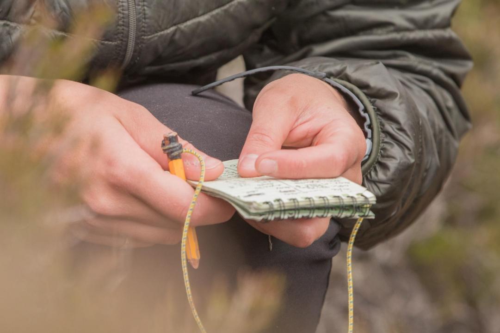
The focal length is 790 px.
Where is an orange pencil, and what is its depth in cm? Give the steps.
Pixel: (179, 172)
Edge pixels: (169, 133), (196, 267)
Size in the image = sqrt((196 - 169)**2 + (267 - 133)**2) = 137 px
Real size ~ 8.5 cm
Distance from the camera = focal length * real size / size in the image = 790 * 8.5 / 137 = 49.0 cm
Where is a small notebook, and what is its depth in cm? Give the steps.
Pixel: (290, 196)
Edge pixels: (188, 180), (374, 203)
Size in the image = sqrt((374 - 188)**2 + (203 - 180)**2) = 187 px
Real size ~ 11.0 cm
Distance from the camera = focal length * real size / size in the image = 790 * 11.0 / 187 = 46.5 cm
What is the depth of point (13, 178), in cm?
37.4
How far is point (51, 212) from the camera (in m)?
0.383
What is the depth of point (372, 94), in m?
0.639
